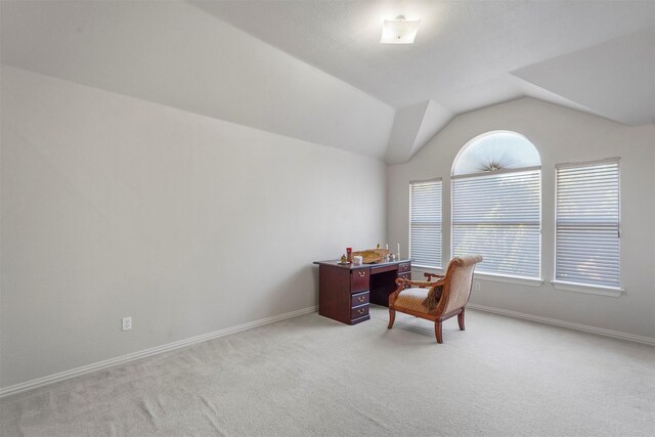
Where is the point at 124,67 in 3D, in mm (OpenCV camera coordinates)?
(-1733, -1292, 2695)

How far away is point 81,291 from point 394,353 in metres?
2.84

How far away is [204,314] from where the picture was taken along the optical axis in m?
3.41

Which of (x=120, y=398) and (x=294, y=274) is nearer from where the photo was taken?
(x=120, y=398)

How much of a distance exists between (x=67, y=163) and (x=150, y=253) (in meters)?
1.01

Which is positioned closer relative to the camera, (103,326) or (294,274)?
(103,326)

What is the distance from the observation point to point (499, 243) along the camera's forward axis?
4527 millimetres

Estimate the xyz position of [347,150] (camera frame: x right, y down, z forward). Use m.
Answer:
(0.32, -1.07, 5.03)

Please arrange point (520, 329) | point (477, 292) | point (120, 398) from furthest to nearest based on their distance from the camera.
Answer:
1. point (477, 292)
2. point (520, 329)
3. point (120, 398)

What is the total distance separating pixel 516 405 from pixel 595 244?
260 cm

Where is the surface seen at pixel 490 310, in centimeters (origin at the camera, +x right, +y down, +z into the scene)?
(232, 131, 448)

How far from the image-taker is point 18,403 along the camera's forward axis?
223 cm

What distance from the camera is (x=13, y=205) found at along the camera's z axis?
7.79 ft

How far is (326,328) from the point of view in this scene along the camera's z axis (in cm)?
382

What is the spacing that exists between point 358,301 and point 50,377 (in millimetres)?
3001

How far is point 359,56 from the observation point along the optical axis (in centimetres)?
316

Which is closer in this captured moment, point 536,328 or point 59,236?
point 59,236

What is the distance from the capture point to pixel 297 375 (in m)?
2.64

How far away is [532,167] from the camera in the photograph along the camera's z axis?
4.19 m

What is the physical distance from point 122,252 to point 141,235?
21cm

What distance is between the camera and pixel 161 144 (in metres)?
3.12

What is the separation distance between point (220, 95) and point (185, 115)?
41 cm

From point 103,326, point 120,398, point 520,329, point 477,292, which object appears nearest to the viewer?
point 120,398
